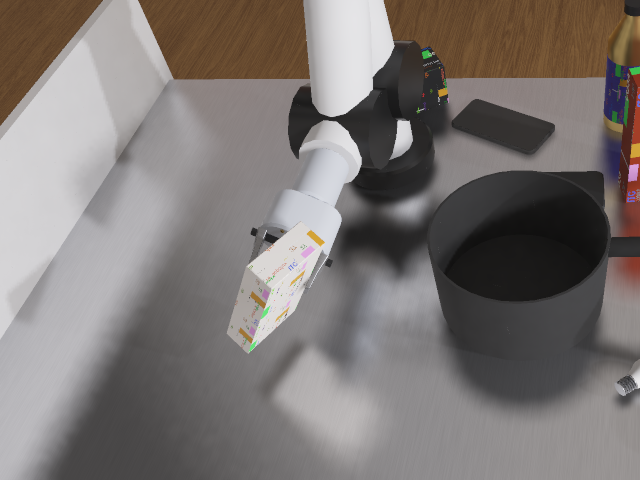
<question>please estimate depth for the box located at 273,286
Roughly is fine. Say it as you would aloud.</question>
<answer>seventy-five centimetres</answer>
<question>The pot located at 522,260 or point 411,14: which one is farther away from the camera?</question>
<answer>point 411,14</answer>
<question>How long would a straight line from the phone located at 503,126 to the pot located at 522,260 be? Roughly is fine. Say it as you would aloud.</question>
<answer>twenty-six centimetres</answer>
<question>What distance is there between point 445,217 and the box located at 273,286? Roughly is fine. Say it as you would aloud.</question>
<answer>twenty-six centimetres</answer>
<question>So how far away from us is the phone located at 503,126 in this picture? Roughly is fine. Say it as you would aloud.</question>
<answer>one hundred twelve centimetres</answer>
<question>Please compare point 431,203 and point 445,217 and say which is nearer to the camera.</question>
<answer>point 445,217</answer>
<question>what is distance of point 92,173 to the camera
Roughly is fine. Say it as you would aloud.</question>
<answer>one hundred twenty-four centimetres</answer>
<question>is the camera less than 40 centimetres away from point 123,438
Return a boolean.</question>
<answer>false</answer>
